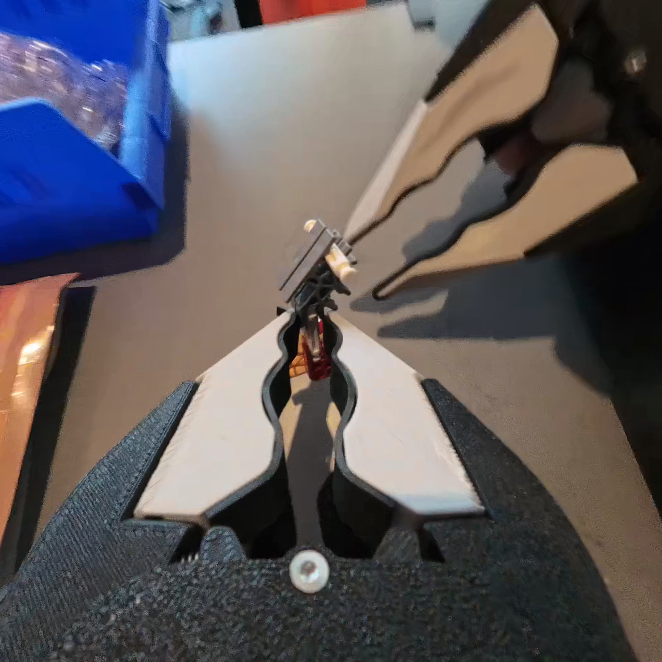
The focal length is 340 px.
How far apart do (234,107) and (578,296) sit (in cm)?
29.7

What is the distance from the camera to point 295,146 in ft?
0.91

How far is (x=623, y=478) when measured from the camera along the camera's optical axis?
169 millimetres

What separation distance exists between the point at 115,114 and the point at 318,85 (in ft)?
0.53

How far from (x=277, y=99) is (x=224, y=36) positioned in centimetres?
11.2

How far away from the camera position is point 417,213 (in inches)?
9.54

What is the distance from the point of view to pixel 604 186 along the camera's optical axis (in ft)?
0.44

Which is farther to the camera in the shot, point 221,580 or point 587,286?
point 587,286

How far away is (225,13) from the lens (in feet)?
5.56

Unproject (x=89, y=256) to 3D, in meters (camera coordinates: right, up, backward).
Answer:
(-0.177, 0.053, -0.246)

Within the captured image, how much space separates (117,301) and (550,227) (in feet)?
0.81

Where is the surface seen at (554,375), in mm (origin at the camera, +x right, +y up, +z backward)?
(120, -26, -191)

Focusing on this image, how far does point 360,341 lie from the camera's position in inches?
4.42

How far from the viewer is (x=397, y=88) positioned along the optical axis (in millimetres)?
295

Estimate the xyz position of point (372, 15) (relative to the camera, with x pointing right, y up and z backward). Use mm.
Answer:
(37, 288, -338)

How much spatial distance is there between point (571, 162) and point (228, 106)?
0.904ft

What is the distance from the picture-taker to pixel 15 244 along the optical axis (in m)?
0.23

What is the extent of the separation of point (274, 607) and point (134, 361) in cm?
20.3

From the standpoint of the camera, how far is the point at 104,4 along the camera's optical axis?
0.922 ft
